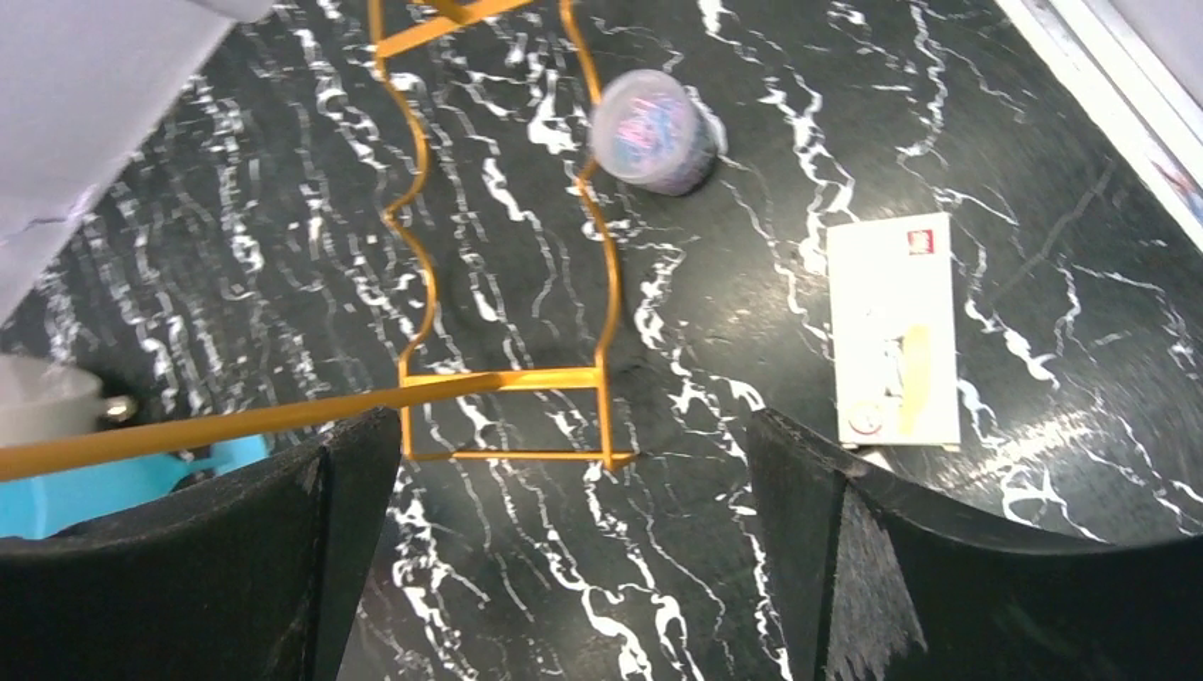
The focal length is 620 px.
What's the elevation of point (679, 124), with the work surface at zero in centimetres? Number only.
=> 5.2
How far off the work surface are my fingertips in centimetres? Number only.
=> 23.8
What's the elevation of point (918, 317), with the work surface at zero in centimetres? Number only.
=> 3.7
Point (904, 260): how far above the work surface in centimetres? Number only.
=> 3.7
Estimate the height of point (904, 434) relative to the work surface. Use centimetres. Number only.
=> 3.5
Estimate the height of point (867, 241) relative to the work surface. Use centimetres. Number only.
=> 3.6
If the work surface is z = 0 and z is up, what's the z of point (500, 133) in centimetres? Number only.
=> 0.0
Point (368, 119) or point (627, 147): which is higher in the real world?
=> point (627, 147)
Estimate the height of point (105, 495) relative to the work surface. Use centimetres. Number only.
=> 12.9
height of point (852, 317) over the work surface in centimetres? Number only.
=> 3.5
